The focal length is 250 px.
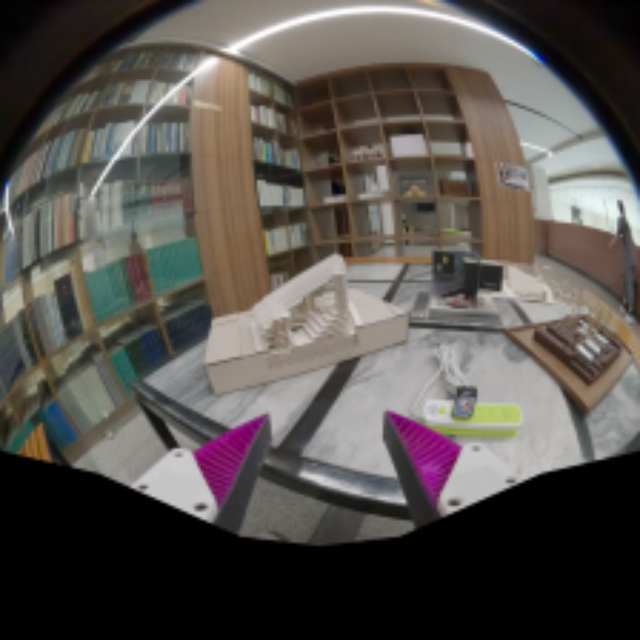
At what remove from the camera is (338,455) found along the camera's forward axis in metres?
0.37

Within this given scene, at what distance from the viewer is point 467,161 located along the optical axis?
2200mm

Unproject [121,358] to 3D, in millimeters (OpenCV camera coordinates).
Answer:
(-1140, 223, 1071)

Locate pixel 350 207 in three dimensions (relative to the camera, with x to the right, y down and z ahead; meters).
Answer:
(0.371, -1.414, 2.913)

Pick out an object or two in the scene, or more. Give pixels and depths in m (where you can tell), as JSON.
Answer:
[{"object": "pale marble-look table", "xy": [344, 401], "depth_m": 0.497}, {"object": "white architectural model", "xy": [301, 321], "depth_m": 0.682}, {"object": "dark tray", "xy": [581, 347]}]

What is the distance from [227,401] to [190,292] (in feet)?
4.78

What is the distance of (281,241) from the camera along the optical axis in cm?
261.0

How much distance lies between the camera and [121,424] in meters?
0.99

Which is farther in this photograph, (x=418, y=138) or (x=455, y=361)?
(x=418, y=138)

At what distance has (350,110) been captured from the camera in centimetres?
258.5

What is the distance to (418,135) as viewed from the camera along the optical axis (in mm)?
2313

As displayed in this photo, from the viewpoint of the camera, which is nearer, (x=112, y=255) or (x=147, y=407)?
(x=147, y=407)

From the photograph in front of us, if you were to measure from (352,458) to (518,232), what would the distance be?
3.11m

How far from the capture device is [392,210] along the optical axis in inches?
107.10

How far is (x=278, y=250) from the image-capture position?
258.3 centimetres

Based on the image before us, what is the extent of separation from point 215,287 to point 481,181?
118.93 inches

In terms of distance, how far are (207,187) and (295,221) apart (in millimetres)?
1590

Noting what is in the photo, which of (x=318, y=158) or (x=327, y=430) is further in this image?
(x=318, y=158)
